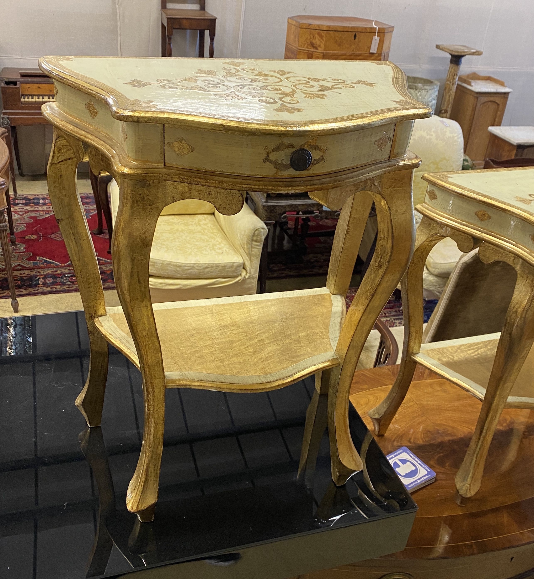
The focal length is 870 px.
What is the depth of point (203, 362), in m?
1.39
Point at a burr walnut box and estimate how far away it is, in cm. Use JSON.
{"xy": [337, 38], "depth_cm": 322.8}
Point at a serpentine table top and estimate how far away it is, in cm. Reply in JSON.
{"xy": [236, 114], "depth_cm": 109.3}
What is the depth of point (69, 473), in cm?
138.7
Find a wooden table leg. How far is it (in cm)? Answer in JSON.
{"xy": [142, 329], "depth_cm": 122.4}
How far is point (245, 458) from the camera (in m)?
1.47
